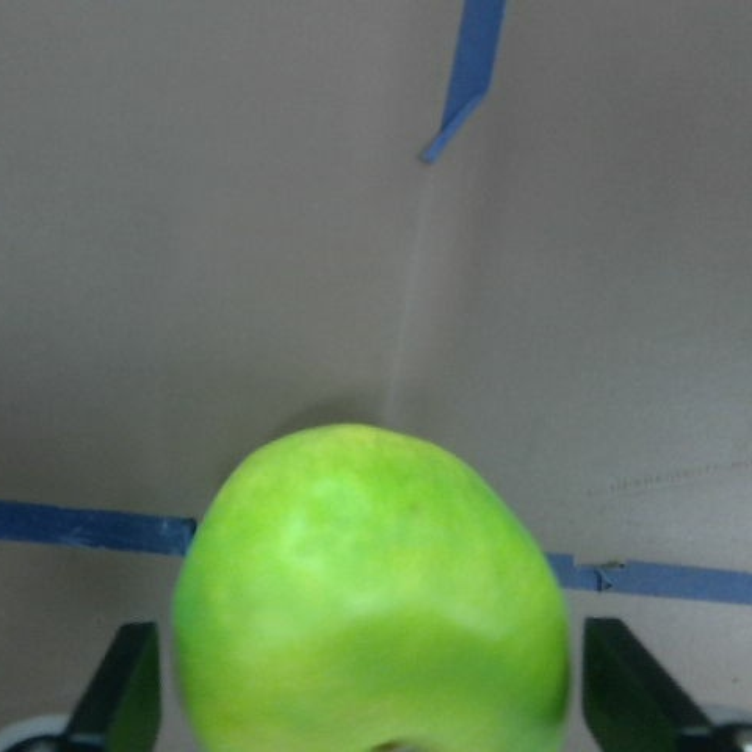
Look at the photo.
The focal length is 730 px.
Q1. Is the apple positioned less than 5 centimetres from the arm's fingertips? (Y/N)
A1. Y

